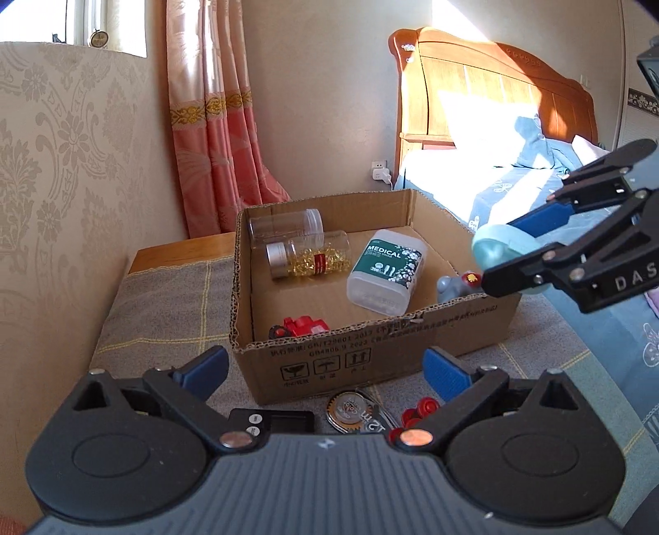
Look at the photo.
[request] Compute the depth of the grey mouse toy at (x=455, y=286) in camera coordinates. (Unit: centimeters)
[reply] ~23.7 centimeters
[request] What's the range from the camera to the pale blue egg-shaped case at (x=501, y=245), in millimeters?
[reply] ~158 millimeters
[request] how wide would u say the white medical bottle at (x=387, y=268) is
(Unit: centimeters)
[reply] ~6.2 centimeters
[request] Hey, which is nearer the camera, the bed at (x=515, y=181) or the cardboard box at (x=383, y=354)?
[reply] the cardboard box
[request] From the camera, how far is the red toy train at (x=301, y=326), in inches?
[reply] ~10.1 inches
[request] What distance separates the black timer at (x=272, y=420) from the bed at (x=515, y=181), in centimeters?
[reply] ~123.7 centimeters
